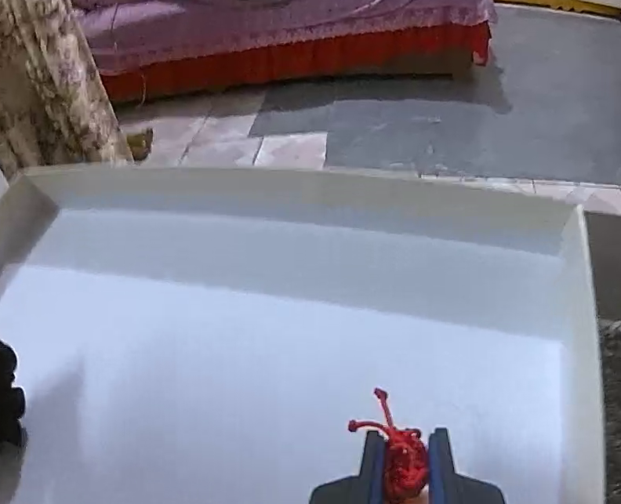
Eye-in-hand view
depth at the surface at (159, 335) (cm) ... 21.0
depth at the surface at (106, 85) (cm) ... 209.8
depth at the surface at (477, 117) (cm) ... 169.5
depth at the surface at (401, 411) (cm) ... 16.7
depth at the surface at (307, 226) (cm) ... 24.0
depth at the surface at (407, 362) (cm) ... 18.1
